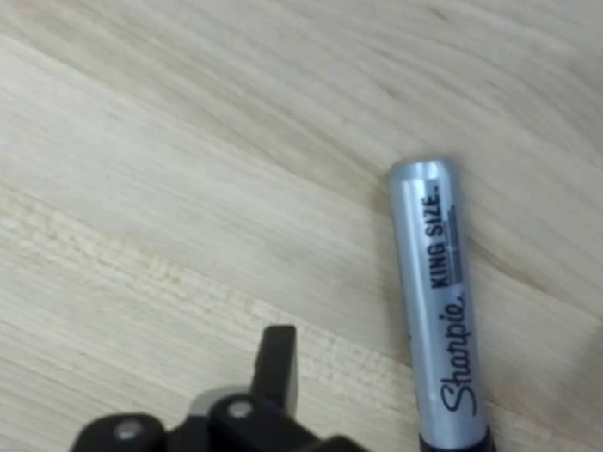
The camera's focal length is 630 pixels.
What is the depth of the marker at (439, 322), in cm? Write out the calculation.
Physical size ≈ 1.9 cm
Endpoints: (409, 326), (472, 318)
Size in pixels = √((472 - 409)² + (326 - 318)²) = 64 px
Depth = focal length · physical size / size in pixels = 630 · 1.9 / 64 = 18.7 cm
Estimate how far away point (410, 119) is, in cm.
19.1
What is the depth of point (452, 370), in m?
0.190
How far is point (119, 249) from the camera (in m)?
0.198
